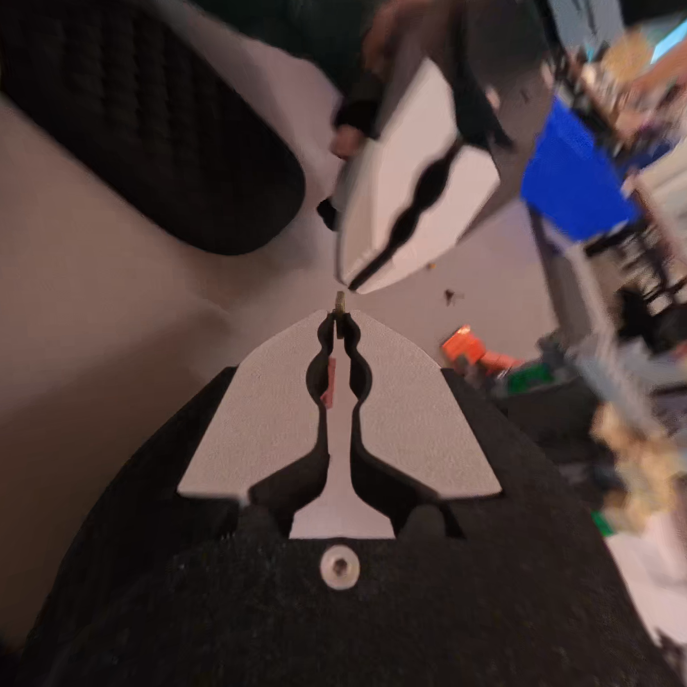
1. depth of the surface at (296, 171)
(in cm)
24.3 cm
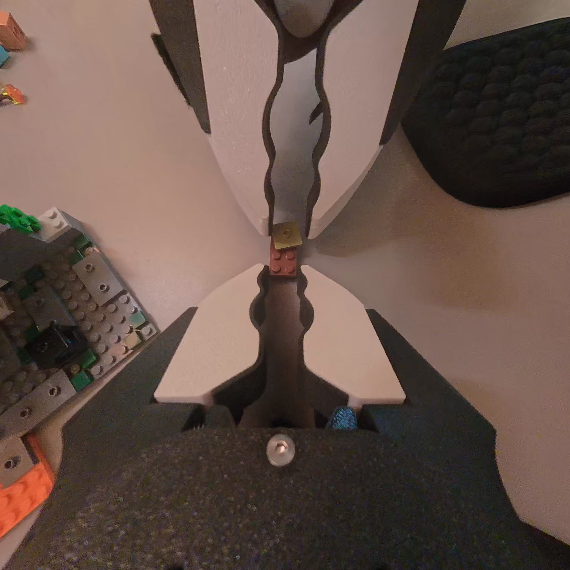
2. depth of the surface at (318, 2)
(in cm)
9.0 cm
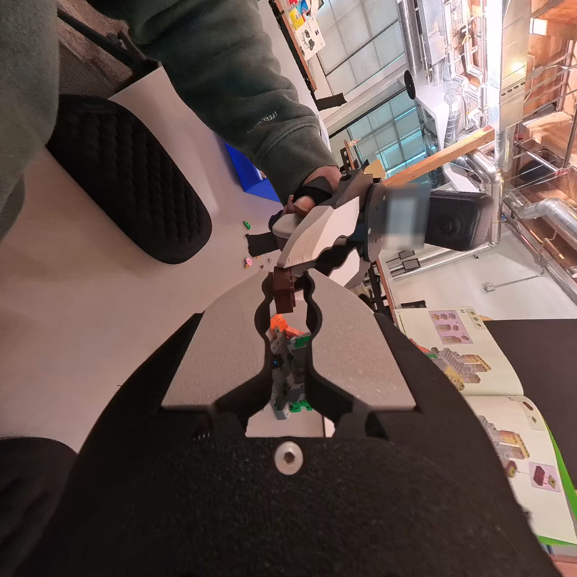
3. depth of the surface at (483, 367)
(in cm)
45.9 cm
